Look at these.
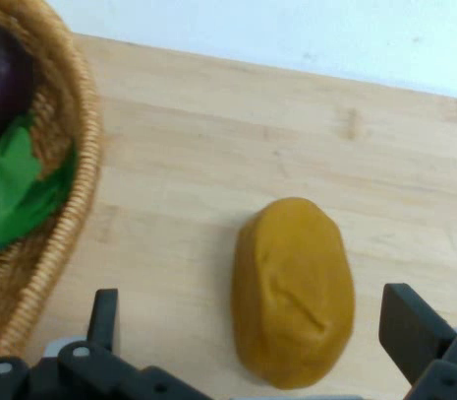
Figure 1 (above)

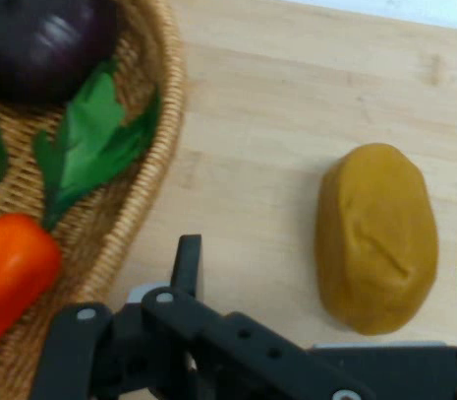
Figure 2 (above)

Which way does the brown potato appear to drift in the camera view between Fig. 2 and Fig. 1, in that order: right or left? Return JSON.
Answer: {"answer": "left"}
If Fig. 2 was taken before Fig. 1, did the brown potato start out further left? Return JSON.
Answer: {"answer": "no"}
